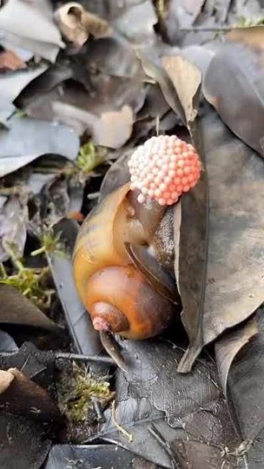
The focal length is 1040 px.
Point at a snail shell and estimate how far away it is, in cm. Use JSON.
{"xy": [117, 272], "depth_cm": 34.3}
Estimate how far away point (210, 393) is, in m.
0.335
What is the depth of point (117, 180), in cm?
37.7
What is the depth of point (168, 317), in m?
0.344
